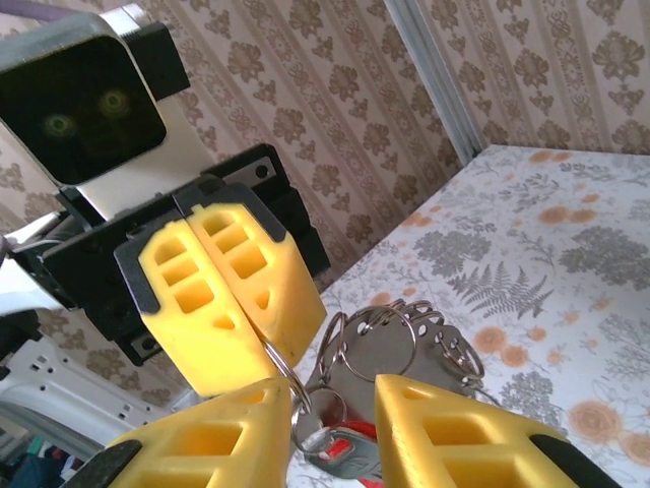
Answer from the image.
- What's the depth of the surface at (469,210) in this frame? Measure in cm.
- About 73.8 cm.
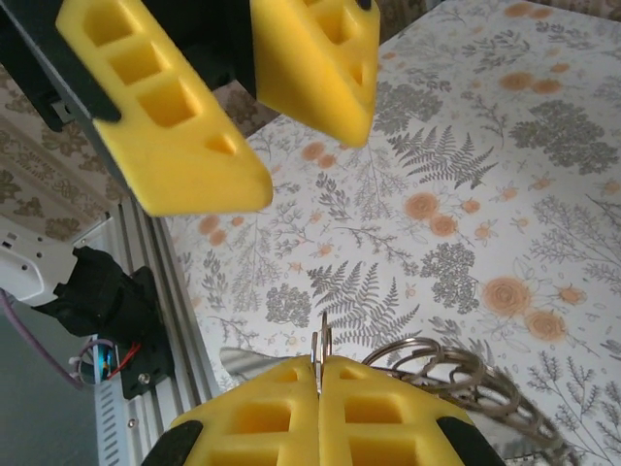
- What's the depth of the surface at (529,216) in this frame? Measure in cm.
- About 40.5 cm.
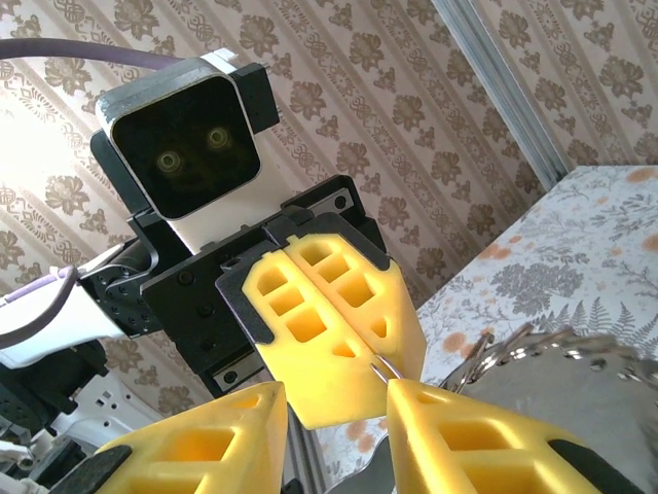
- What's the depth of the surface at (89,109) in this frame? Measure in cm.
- About 65.7 cm.
